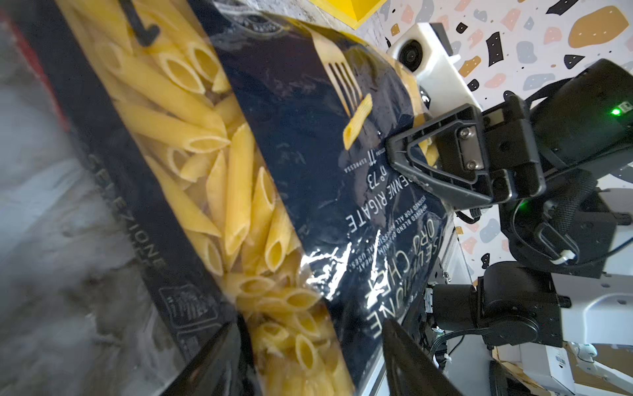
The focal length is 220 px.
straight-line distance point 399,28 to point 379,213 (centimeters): 62.2
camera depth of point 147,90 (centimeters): 7.3
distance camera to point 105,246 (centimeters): 11.0
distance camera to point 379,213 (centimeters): 11.2
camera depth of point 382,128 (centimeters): 12.5
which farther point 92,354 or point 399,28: point 399,28
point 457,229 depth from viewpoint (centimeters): 59.2
